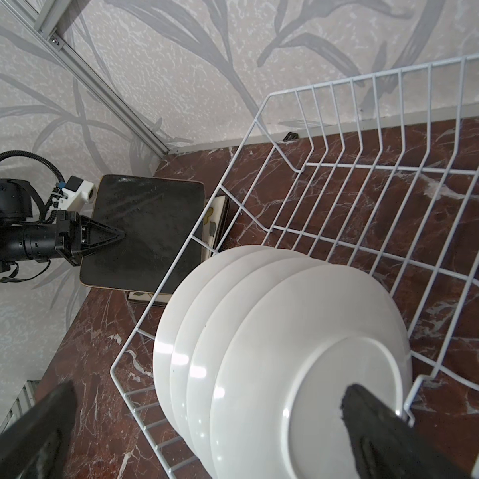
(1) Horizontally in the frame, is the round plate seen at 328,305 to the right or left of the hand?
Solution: right
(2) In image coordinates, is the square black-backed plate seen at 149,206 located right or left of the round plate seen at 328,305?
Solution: left
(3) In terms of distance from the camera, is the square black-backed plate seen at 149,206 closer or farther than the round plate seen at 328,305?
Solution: farther
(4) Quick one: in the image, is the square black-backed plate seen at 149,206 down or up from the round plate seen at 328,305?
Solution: up
